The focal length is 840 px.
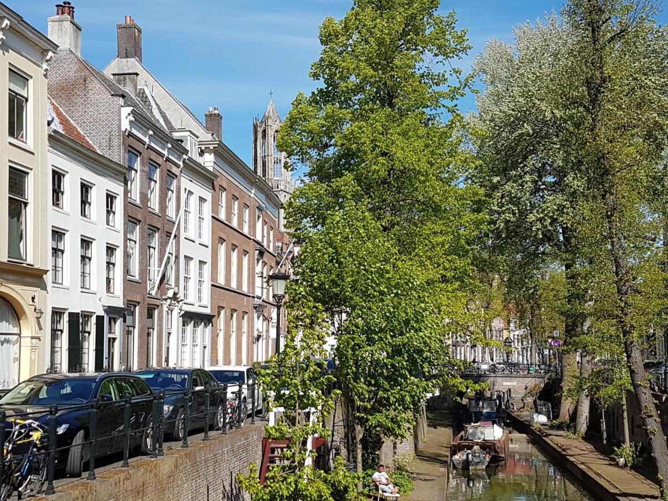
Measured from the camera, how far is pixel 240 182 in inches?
1906

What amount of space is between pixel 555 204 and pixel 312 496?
19886mm

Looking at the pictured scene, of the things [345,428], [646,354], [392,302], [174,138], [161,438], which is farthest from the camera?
[646,354]

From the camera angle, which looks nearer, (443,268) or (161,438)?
(161,438)

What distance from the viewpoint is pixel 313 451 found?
1778 cm

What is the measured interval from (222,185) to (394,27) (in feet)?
62.2

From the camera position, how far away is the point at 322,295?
21094mm

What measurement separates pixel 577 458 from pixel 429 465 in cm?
627

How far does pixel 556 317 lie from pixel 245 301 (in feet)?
81.9

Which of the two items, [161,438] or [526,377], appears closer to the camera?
[161,438]

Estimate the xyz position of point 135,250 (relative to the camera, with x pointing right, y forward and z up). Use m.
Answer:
(-7.79, 33.06, -0.01)

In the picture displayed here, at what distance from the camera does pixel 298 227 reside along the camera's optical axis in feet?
94.7

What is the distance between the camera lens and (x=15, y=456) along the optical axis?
10750mm

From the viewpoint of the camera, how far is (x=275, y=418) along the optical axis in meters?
21.5

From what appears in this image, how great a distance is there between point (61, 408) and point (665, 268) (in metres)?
20.8

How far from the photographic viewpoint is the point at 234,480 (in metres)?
19.7

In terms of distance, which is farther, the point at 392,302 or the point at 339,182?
the point at 339,182

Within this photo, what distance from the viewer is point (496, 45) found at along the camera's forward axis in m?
39.8

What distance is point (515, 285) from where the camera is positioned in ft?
125

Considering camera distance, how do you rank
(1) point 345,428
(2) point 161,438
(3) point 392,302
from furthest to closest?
1. (1) point 345,428
2. (3) point 392,302
3. (2) point 161,438

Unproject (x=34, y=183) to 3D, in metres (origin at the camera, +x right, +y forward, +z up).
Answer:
(-8.84, 24.84, 1.98)

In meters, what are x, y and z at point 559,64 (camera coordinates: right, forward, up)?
(8.85, 33.12, 7.30)

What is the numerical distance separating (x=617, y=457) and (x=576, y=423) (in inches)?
371
